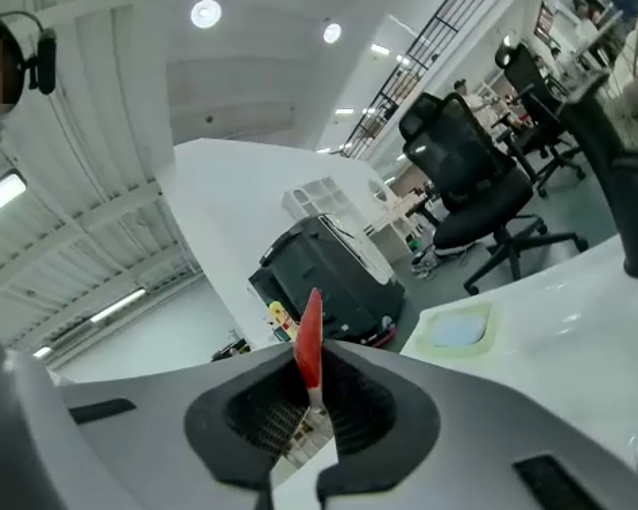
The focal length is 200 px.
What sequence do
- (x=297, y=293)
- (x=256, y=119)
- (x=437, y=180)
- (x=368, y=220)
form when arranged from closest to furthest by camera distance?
(x=437, y=180) < (x=297, y=293) < (x=368, y=220) < (x=256, y=119)

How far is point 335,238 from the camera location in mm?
1548

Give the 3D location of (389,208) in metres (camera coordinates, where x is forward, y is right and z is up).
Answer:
(3.936, 1.422, 0.933)

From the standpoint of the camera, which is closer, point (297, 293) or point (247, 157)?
point (297, 293)

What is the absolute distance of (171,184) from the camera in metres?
1.631

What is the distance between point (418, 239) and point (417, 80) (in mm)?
4511

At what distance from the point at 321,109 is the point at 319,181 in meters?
4.182

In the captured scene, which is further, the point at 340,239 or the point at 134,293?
the point at 134,293

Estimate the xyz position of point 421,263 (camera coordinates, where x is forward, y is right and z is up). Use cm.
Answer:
(191.7, 102.3, -9.6)

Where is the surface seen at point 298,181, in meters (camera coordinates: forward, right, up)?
(3.274, -0.341, 1.231)

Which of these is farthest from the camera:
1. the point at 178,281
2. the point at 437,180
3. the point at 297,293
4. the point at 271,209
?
the point at 178,281

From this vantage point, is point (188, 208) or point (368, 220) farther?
point (368, 220)

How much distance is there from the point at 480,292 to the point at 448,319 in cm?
99.3

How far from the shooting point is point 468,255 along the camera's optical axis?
1.447 meters

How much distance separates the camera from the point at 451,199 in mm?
1114

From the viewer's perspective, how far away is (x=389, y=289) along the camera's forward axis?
1.562m

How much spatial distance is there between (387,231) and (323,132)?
5.059 meters

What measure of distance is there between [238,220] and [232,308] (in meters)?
1.335

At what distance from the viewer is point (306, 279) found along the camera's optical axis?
1438 millimetres

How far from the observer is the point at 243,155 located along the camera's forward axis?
9.967ft

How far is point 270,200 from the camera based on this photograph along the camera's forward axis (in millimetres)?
2868

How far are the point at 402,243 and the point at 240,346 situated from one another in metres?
2.655

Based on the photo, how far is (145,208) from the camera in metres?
2.129
